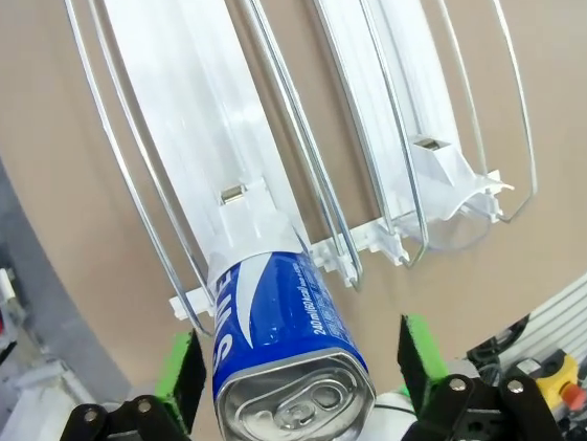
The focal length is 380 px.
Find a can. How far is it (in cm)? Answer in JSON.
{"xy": [292, 388], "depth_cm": 10.7}
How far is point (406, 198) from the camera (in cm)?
23.5
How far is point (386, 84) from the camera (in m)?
0.213
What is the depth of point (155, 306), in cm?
24.4
